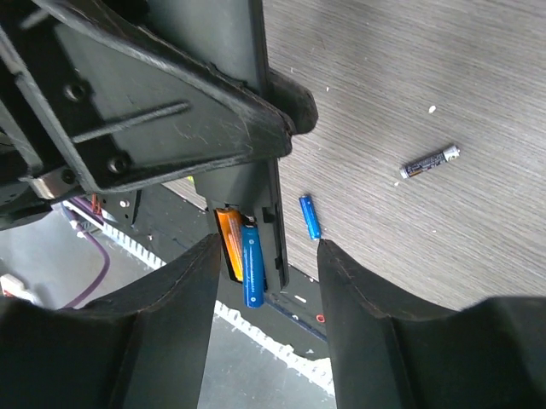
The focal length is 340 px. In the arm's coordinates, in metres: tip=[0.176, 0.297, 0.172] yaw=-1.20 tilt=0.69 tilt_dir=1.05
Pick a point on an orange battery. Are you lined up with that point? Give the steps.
Orange battery: pixel (229, 243)
Spot straight below the gripper: (268, 244)
Offset right in the image ≈ -0.019 m
Offset up in the image ≈ -0.003 m
Image right, in the arm's axes = (cos(yaw), sin(yaw)) = (cos(-1.20), sin(-1.20)) = (0.362, -0.932)
Image up, in the arm's axes = (-sin(yaw), cos(yaw)) = (0.932, 0.362)
Move = offset right × image right + offset up × image up = -0.019 × (0.362, -0.932) + (-0.003) × (0.932, 0.362) = (-0.010, 0.017) m
New position = tip + move = (0.176, 0.297) + (-0.010, 0.017) = (0.166, 0.314) m
Distance to move = √((-0.010)² + 0.017²) = 0.01972 m
Lined up (within 0.02 m)? 0.01972 < 0.02, so yes
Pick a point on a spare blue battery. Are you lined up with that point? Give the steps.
Spare blue battery: pixel (310, 216)
Spot straight below the gripper: (268, 244)
Offset right in the image ≈ -0.037 m (measured in the arm's xy plane; from this camera angle, the point appears right of the landing spot)
Offset up in the image ≈ -0.049 m (measured in the arm's xy plane; from this camera angle, the point appears above the landing spot)
Image right, in the arm's axes = (cos(yaw), sin(yaw)) = (cos(-1.20), sin(-1.20)) = (0.362, -0.932)
Image up, in the arm's axes = (-sin(yaw), cos(yaw)) = (0.932, 0.362)
Move = offset right × image right + offset up × image up = -0.037 × (0.362, -0.932) + (-0.049) × (0.932, 0.362) = (-0.059, 0.017) m
New position = tip + move = (0.176, 0.297) + (-0.059, 0.017) = (0.117, 0.314) m
Distance to move = √((-0.059)² + 0.017²) = 0.061 m
Lined up (within 0.02 m)? 0.061 ≥ 0.02, so no
